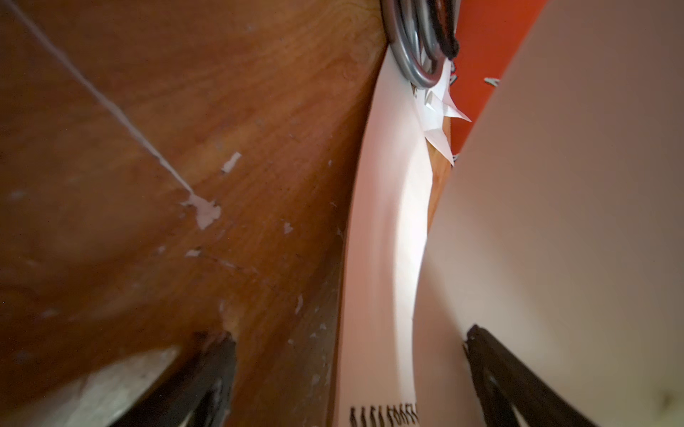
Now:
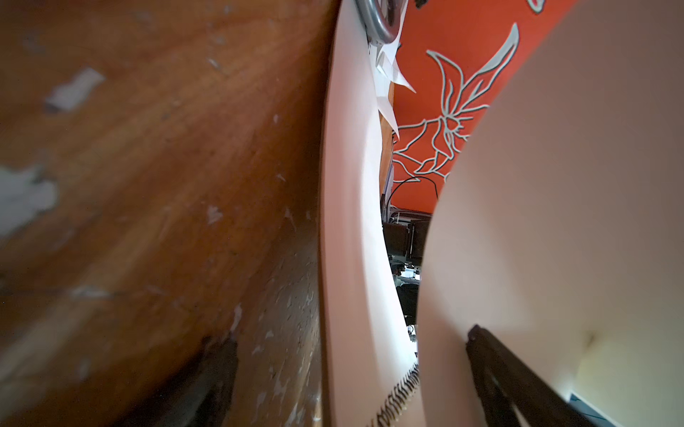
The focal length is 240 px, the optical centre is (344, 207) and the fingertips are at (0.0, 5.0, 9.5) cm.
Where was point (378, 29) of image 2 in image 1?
[418, 79]
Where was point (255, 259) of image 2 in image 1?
[313, 263]
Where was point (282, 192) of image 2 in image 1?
[334, 215]
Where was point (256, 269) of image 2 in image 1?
[314, 271]
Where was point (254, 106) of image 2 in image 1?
[315, 156]
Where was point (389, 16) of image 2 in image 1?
[433, 65]
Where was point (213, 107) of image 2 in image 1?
[290, 161]
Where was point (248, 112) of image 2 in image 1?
[310, 161]
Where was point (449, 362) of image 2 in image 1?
[448, 362]
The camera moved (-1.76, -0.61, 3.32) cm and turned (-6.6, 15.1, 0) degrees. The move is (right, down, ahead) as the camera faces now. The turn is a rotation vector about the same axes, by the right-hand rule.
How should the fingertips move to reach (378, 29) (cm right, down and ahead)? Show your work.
Same point in image 1: (418, 79)
Lens distortion: small
With the camera's turn undone = (418, 79) rotated by (6.6, -15.1, 0) degrees = (355, 48)
Parallax in x = 355 - 378 = -23 px
Pixels from centre = 355 - 344 = 11 px
Depth = (focal length · move right - pixels from centre · move ahead) / parallax = (240 · (-1.76) - 11 · 3.32) / (-23) = (-422.4 - 36.52) / (-23) = -458.92 / (-23) = 20.0 cm
Right of the camera ≈ 2.8 cm
Down from the camera ≈ -13.9 cm
Offset = (right, down, depth) - fingertips = (2.8, -13.9, 20.0) - (0.0, 5.0, 9.5) = (2.8, -18.9, 10.5) cm
Between the fingers? no
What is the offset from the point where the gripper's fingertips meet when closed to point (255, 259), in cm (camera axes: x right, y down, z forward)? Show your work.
Same point in image 1: (313, 263)
Lens distortion: small
With the camera's turn undone = (313, 263) rotated by (6.6, -15.1, 0) degrees = (246, 237)
Parallax in y = 237 - 259 = -22 px
Pixels from centre = 237 - 207 = 30 px
Depth = (focal length · move down - pixels from centre · move ahead) / parallax = (240 · (-0.61) - 30 · 3.32) / (-22) = (-146.4 - 99.6) / (-22) = -246 / (-22) = 11.2 cm
Right of the camera = (x - centre x) · depth / focal length = (255 - 344) · 11.2 / 240 = -4.2 cm
Down from the camera = (y - centre y) · depth / focal length = (259 - 207) · 11.2 / 240 = 2.4 cm
Offset = (right, down, depth) - fingertips = (-4.2, 2.4, 11.2) - (0.0, 5.0, 9.5) = (-4.2, -2.6, 1.7) cm
Between the fingers? no
